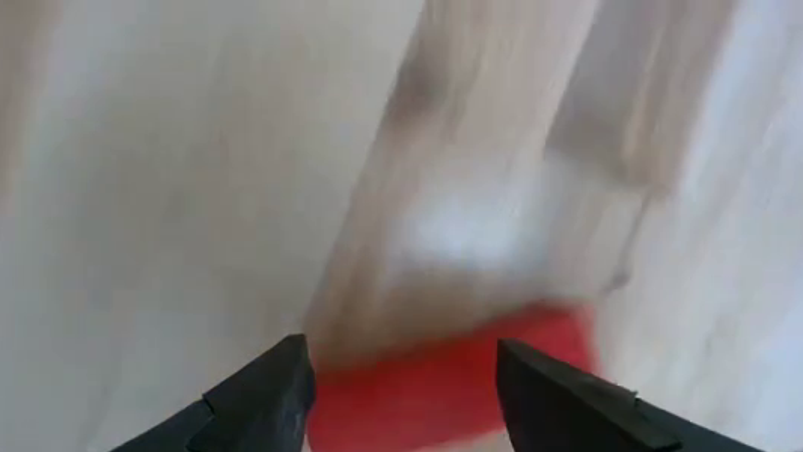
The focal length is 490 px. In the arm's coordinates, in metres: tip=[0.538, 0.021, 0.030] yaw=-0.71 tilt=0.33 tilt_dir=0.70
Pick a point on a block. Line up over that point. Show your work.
Block: pixel (451, 387)
Going straight down, the gripper lands at: (393, 340)
Gap right in the image ≈ 0.015 m
Gap up in the image ≈ -0.011 m
Image right, in the arm's axes = (cos(yaw), sin(yaw)) = (cos(-0.71), sin(-0.71)) = (0.758, -0.652)
Image up, in the arm's axes = (-sin(yaw), cos(yaw)) = (0.652, 0.758)
Move = gap right × image right + gap up × image up = 0.015 × (0.758, -0.652) + (-0.011) × (0.652, 0.758) = (0.004, -0.018) m
Target = tip + move = (0.538, 0.021) + (0.004, -0.018) = (0.542, 0.003) m
Distance to move = √(0.004² + (-0.018)²) = 0.018 m
Already lined up (within 0.02 m)? 0.018 < 0.02, so yes
